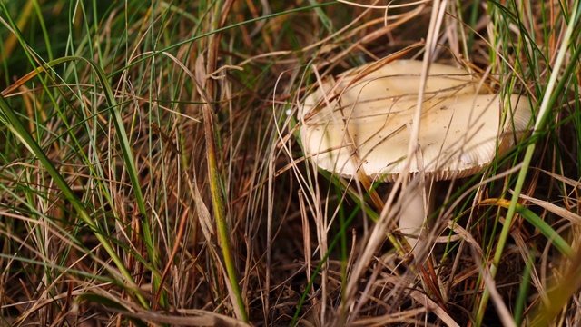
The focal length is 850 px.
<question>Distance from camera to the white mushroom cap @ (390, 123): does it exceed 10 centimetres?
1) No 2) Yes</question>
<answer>2</answer>
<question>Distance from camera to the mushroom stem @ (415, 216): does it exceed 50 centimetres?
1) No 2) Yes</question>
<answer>1</answer>
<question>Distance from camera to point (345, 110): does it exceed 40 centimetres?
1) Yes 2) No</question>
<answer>2</answer>
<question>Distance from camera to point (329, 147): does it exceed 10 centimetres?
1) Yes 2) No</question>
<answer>1</answer>
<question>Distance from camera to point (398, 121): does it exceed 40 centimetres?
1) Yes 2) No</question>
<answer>2</answer>
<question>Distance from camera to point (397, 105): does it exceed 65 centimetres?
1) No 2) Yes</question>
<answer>1</answer>
